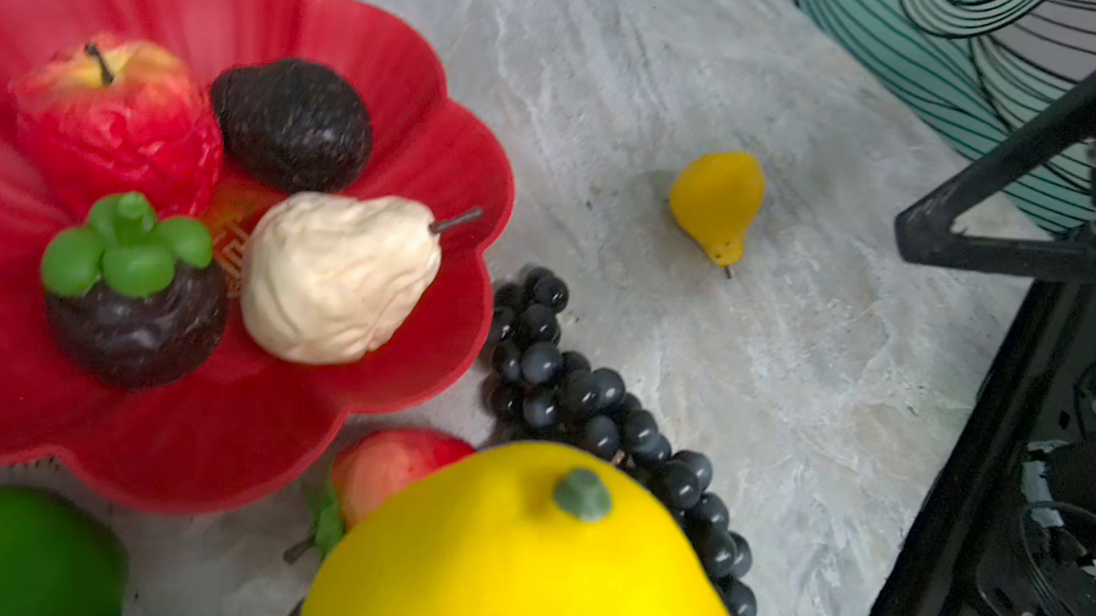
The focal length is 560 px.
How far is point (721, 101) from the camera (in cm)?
42.9
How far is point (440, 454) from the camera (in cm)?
21.1
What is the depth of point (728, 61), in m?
0.455
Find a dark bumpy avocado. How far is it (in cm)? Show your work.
Location: (292, 113)
Edge pixels: (224, 140), (368, 114)
Apparent size = √((368 - 224)² + (140 - 114)²) = 146 px
True size ≈ 6.6 cm
Depth = focal length × true size / apparent size = 560 × 6.6 / 146 = 25.3 cm
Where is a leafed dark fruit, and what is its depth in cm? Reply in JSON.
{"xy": [138, 341], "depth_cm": 19.5}
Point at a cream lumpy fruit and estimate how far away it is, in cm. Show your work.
Location: (342, 273)
Edge pixels: (247, 275), (429, 284)
Apparent size = √((429 - 247)² + (284 - 275)²) = 182 px
True size ≈ 6.7 cm
Depth = focal length × true size / apparent size = 560 × 6.7 / 182 = 20.6 cm
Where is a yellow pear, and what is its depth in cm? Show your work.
Location: (718, 190)
Edge pixels: (672, 186), (754, 217)
Apparent size = √((754 - 672)² + (217 - 186)²) = 88 px
True size ≈ 4.9 cm
Depth = focal length × true size / apparent size = 560 × 4.9 / 88 = 31.2 cm
